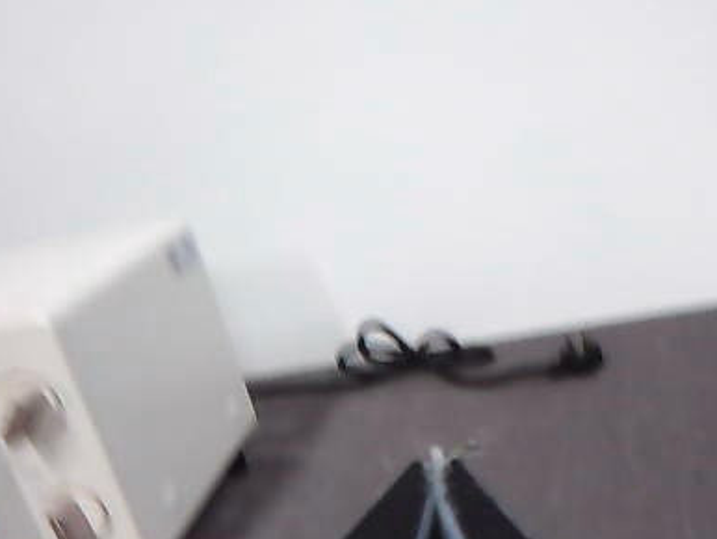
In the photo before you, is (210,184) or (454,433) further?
(210,184)

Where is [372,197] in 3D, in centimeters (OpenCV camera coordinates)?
(1.4, -6.8, 80.4)

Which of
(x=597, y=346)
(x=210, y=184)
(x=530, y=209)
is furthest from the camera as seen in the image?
(x=210, y=184)

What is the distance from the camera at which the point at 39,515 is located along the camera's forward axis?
52.4cm

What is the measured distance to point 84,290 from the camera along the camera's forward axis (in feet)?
1.765

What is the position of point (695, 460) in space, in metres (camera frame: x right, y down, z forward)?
(0.224, 0.127, 0.535)

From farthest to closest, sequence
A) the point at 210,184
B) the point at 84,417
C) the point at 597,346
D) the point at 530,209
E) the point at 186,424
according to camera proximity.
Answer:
the point at 210,184 → the point at 530,209 → the point at 597,346 → the point at 186,424 → the point at 84,417

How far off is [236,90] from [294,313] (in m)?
0.224

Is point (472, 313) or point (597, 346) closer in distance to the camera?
point (597, 346)

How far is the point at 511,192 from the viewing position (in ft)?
2.538

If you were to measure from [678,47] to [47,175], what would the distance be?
0.603m

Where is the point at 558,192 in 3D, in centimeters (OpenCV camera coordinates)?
(18.4, -7.2, 76.4)

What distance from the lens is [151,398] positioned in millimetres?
568

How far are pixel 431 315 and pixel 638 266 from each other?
0.205 meters

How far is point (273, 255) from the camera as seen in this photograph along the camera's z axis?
84.4 cm

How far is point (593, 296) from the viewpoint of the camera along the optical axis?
790mm

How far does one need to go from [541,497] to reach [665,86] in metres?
0.382

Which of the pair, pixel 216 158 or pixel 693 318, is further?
pixel 216 158

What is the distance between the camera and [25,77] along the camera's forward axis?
833mm

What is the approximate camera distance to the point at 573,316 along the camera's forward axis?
80.2 centimetres

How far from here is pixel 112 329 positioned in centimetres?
54.6

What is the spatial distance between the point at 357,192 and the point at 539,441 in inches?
12.19

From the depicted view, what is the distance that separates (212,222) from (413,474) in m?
0.744
